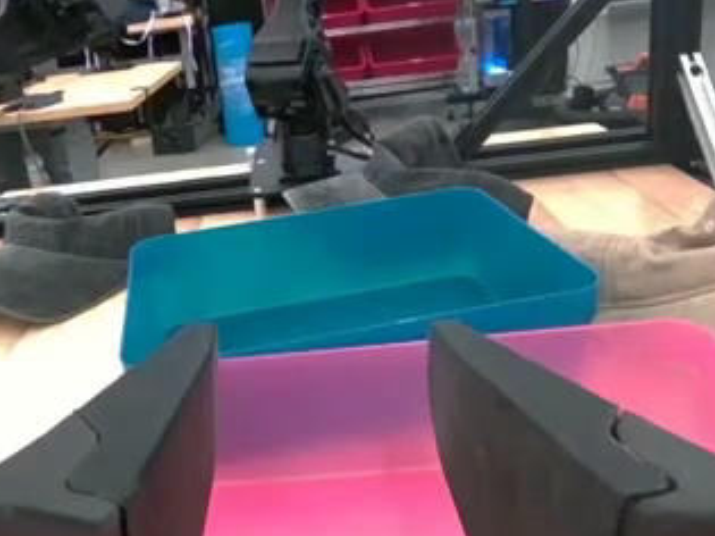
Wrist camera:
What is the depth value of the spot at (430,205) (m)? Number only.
0.533

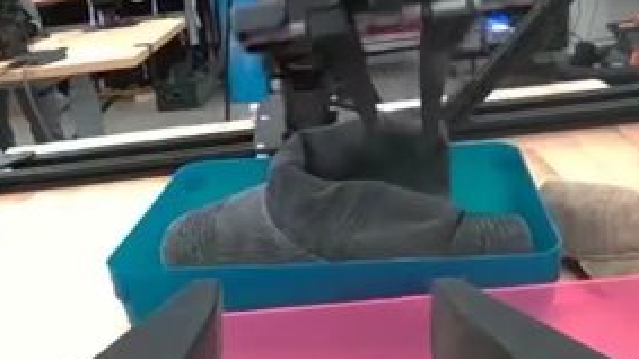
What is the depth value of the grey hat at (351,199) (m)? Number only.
0.436

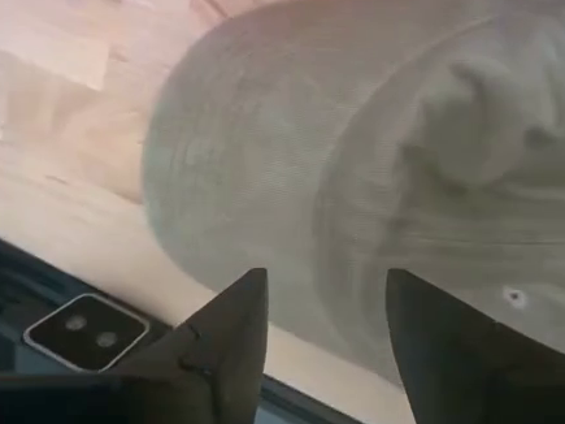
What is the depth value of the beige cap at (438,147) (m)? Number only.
0.119

